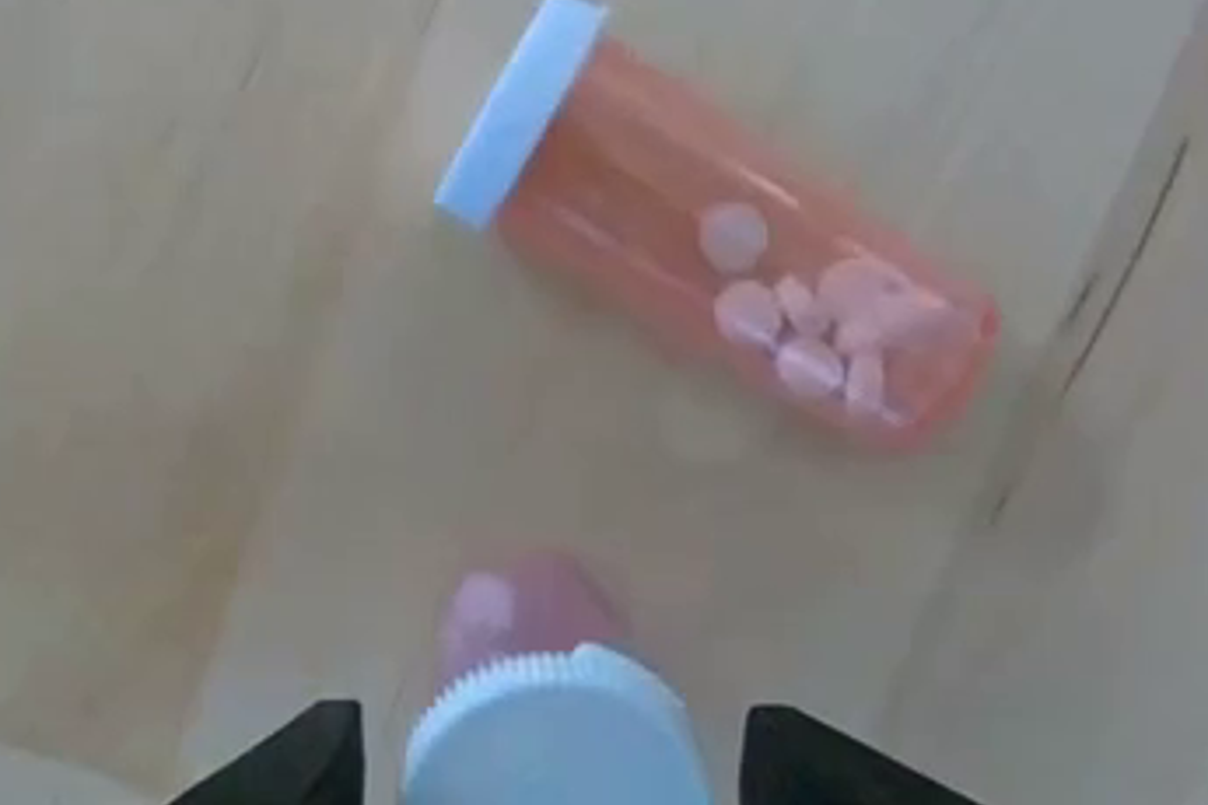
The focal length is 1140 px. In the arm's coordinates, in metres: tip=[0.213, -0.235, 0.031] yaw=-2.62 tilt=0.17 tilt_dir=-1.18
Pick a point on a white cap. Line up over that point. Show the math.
White cap: at (551, 782)
Spot straight below the gripper: (574, 760)
Gap right in the picture ~ -0.003 m
Gap up in the picture ~ 0.004 m
Picture right, in the arm's axes = (cos(yaw), sin(yaw)) = (cos(-2.62), sin(-2.62)) = (-0.867, -0.498)
Picture up, in the arm's axes = (-sin(yaw), cos(yaw)) = (0.498, -0.867)
Move = gap right * picture right + gap up * picture up = -0.003 * (-0.867, -0.498) + 0.004 * (0.498, -0.867) = (0.005, -0.002) m
Target = tip + move = (0.213, -0.235) + (0.005, -0.002) = (0.218, -0.237) m
Distance to move = sqrt(0.005**2 + (-0.002)**2) = 0.005 m
Lined up before moving (within 0.02 m)? 0.005 < 0.02, so yes
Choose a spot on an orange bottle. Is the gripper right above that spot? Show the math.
Orange bottle: at (621, 183)
Spot straight below the gripper: (574, 760)
Gap right in the picture ~ 0.011 m
Gap up in the picture ~ 0.061 m
Picture right, in the arm's axes = (cos(yaw), sin(yaw)) = (cos(-2.62), sin(-2.62)) = (-0.867, -0.498)
Picture up, in the arm's axes = (-sin(yaw), cos(yaw)) = (0.498, -0.867)
Move = gap right * picture right + gap up * picture up = 0.011 * (-0.867, -0.498) + 0.061 * (0.498, -0.867) = (0.021, -0.058) m
Target = tip + move = (0.213, -0.235) + (0.021, -0.058) = (0.234, -0.293) m
Distance to move = sqrt(0.021**2 + (-0.058)**2) = 0.062 m
Lined up (within 0.02 m)? 0.062 >= 0.02, so no
